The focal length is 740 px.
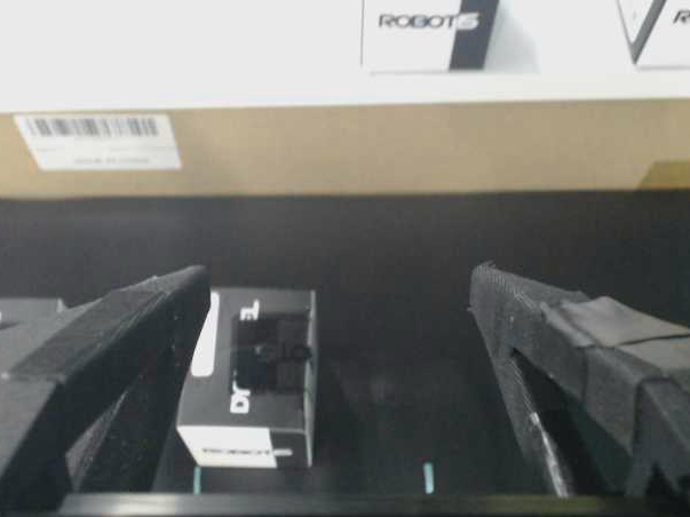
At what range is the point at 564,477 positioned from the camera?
0.125 metres

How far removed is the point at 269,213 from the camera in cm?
38.6

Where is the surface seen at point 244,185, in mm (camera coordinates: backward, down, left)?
(-384, -37, 52)

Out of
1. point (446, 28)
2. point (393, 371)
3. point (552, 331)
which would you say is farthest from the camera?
point (393, 371)

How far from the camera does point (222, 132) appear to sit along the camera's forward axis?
0.347 m

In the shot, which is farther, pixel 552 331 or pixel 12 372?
pixel 552 331

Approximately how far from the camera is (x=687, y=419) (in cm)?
8.3

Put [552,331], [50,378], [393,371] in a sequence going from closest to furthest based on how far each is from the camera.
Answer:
[50,378]
[552,331]
[393,371]

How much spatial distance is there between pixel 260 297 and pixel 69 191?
0.147 m

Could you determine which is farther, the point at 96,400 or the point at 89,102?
the point at 89,102

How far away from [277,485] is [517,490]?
102mm

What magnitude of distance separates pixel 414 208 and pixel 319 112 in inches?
3.20

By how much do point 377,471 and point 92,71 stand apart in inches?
7.96

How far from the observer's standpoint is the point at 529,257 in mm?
376

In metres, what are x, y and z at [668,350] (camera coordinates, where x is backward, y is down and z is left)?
(-0.101, 0.012, -0.044)

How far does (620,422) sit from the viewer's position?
0.312 feet

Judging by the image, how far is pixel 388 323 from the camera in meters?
0.354

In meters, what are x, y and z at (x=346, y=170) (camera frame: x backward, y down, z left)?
(-0.376, -0.044, -0.001)

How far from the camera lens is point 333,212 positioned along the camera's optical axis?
0.387 metres

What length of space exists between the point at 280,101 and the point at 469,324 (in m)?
0.140

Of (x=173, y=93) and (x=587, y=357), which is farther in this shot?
(x=173, y=93)

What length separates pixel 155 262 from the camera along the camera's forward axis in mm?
368

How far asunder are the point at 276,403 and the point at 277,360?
0.056ft
